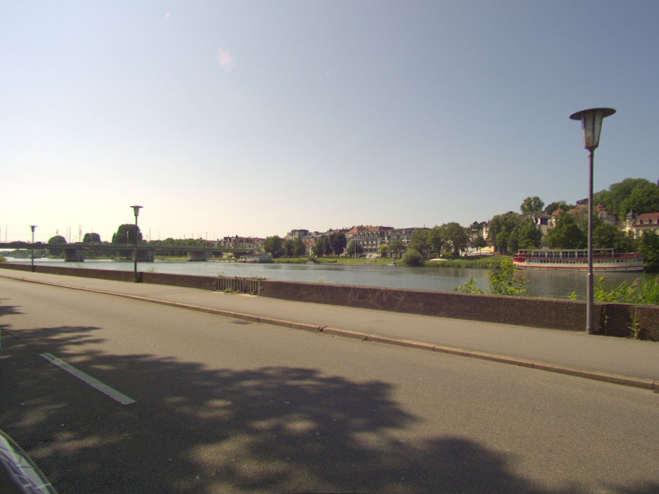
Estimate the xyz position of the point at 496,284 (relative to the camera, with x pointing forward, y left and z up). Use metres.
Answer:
(10.44, -4.28, -0.94)

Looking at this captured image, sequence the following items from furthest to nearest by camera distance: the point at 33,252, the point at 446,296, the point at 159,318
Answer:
1. the point at 33,252
2. the point at 159,318
3. the point at 446,296

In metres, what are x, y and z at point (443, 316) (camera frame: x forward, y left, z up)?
(9.90, -2.77, -1.65)

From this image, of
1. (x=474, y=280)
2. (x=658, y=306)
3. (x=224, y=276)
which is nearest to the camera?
(x=658, y=306)

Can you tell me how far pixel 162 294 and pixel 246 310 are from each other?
614cm

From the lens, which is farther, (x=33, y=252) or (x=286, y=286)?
(x=33, y=252)

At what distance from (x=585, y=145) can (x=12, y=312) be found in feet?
46.6

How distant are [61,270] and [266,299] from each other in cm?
2429

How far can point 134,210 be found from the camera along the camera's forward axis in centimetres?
2180

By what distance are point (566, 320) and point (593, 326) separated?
0.48m

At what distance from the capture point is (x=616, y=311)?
7554mm

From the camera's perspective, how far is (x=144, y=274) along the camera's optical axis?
2127cm

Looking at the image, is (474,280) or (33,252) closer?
(474,280)

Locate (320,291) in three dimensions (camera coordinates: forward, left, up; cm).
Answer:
(1273, 27, -134)

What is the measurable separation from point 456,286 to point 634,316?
429 centimetres

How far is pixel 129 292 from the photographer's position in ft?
56.3

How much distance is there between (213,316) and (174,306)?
239cm

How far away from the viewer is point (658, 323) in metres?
7.13

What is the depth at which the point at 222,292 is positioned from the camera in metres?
16.5

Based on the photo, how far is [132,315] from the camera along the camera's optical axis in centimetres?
1080

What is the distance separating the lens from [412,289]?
10.7m

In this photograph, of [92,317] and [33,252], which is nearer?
[92,317]

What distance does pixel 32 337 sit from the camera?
293 inches
